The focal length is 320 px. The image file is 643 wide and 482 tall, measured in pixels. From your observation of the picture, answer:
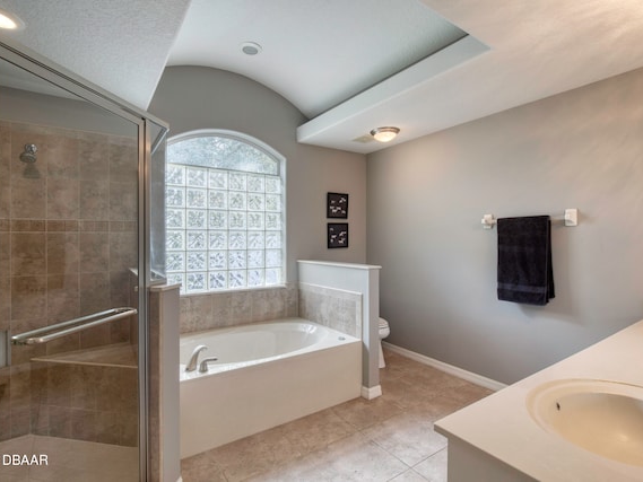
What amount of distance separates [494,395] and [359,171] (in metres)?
3.35

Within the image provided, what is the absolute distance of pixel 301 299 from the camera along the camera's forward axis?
350cm

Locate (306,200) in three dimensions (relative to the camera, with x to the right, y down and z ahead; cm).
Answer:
(-17, -46, 362)

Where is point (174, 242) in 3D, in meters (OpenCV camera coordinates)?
(-1.35, 0.01, 2.96)

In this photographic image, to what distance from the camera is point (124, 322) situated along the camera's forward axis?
5.64ft

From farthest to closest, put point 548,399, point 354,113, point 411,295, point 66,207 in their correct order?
point 411,295
point 354,113
point 66,207
point 548,399

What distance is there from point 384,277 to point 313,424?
195 centimetres

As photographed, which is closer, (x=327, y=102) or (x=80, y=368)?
(x=80, y=368)

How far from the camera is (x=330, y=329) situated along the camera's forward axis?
3.04m

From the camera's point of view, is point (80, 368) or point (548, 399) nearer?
point (548, 399)

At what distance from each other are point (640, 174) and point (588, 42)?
92 cm

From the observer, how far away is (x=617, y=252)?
2.14 meters

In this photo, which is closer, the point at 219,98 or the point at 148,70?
the point at 148,70

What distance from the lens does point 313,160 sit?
367 centimetres

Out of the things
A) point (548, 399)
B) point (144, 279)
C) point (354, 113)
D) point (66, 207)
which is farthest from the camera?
point (354, 113)

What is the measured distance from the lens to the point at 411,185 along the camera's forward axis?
3.49 m

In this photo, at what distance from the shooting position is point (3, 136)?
4.22 ft

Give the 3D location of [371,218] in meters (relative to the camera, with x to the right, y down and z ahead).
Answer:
(0.62, -0.28, 4.01)

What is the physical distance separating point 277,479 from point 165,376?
33.4 inches

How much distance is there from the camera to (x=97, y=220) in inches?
77.5

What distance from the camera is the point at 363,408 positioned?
8.29 ft

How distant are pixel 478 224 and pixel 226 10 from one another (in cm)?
259

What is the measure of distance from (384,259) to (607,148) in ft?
7.18
